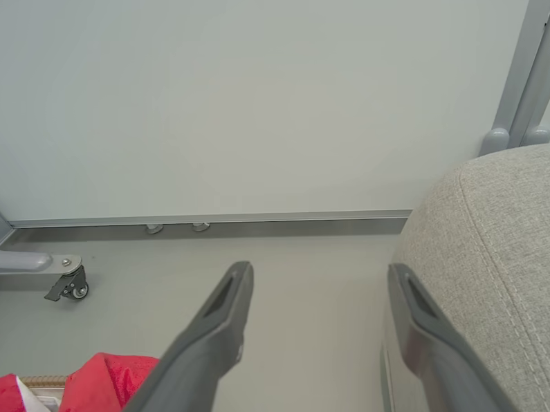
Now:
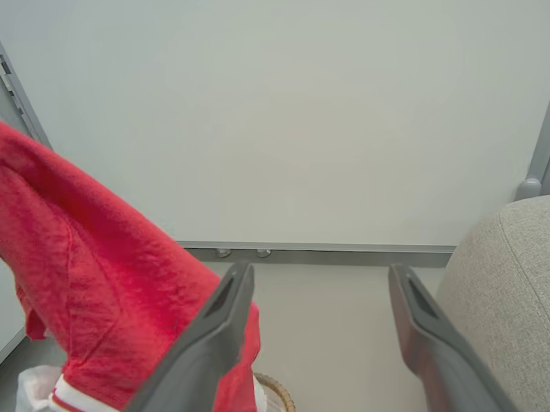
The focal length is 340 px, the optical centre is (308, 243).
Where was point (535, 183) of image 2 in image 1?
[503, 134]
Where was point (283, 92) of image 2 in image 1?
[191, 23]
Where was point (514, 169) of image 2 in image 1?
[478, 121]
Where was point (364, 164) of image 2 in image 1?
[303, 117]
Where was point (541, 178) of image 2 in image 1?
[509, 128]
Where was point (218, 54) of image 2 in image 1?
out of view
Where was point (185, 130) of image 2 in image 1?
[74, 80]
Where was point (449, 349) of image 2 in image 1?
on the gripper
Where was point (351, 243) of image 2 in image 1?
[297, 212]
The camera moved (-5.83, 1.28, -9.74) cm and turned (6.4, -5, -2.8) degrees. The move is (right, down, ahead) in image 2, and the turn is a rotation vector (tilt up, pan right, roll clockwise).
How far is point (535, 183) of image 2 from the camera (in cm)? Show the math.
Match in image 1: (503, 134)
Lens distortion: small
Without the rotation = (503, 134) rotated by (-6.4, 5, 2.8) degrees = (543, 180)
Shift in x = 543 − 535 = 8 px, too small to triangulate
Estimated depth ≈ 60.6 cm
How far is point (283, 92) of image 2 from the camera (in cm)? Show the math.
Match in image 1: (191, 23)
Lens distortion: small
Without the rotation = (191, 23) rotated by (-6.4, 5, 2.8) degrees = (238, 74)
Shift in x = 238 − 283 = -45 px
Pixels from centre = 238 − 308 = -70 px
Depth = (focal length × move right − pixels from centre × move ahead) / shift = (340 × (-5.83) − (-70) × (-9.74)) / (-45) = (-1982.2 − 681.8) / (-45) = -2664 / (-45) = 59.2 cm
